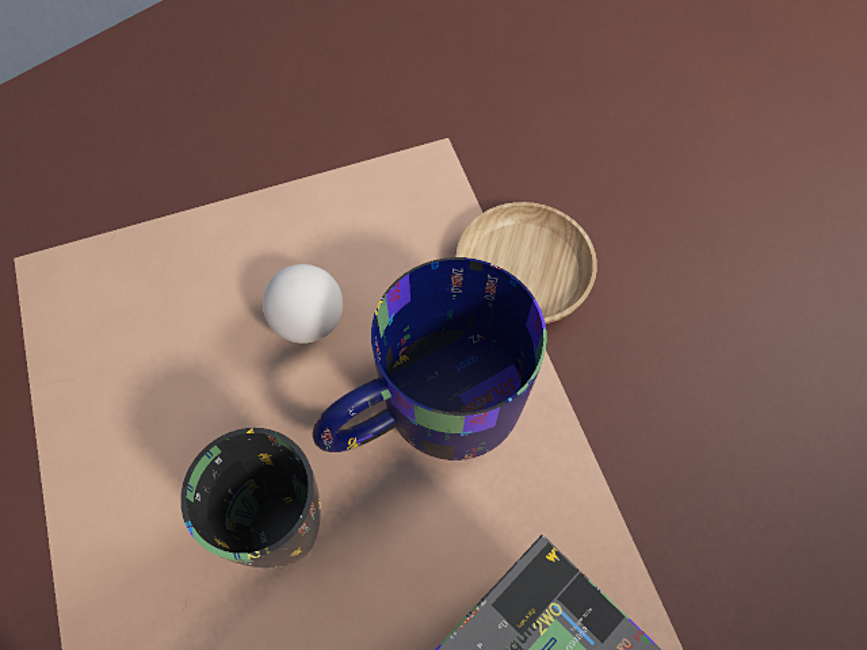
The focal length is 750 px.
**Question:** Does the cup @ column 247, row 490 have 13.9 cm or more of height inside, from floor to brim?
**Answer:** No

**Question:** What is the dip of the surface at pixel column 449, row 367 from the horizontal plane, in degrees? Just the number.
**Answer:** 0

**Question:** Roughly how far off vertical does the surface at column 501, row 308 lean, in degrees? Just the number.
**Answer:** 2

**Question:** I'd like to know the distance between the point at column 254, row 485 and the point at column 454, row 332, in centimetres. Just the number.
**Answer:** 12.5

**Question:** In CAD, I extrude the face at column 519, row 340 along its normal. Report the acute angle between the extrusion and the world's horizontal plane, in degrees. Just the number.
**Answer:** 2

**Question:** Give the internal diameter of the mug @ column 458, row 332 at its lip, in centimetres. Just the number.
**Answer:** 7.1

